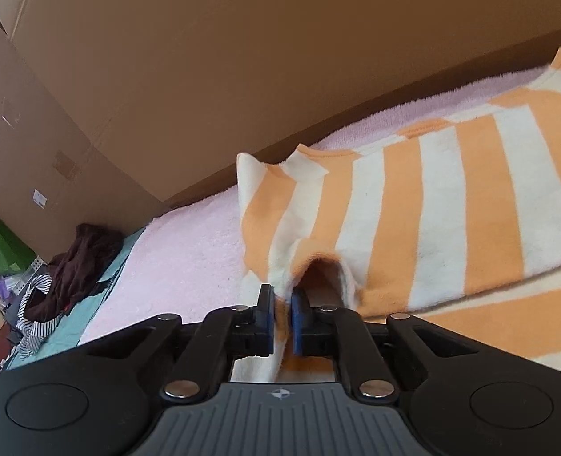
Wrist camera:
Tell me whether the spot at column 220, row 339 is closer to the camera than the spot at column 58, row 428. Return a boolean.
false

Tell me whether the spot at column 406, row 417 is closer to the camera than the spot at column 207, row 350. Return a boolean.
true

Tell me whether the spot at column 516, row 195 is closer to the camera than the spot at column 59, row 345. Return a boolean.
true

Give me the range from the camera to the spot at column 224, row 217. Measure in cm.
29.0 cm

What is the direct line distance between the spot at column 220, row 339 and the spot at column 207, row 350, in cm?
0.6 cm

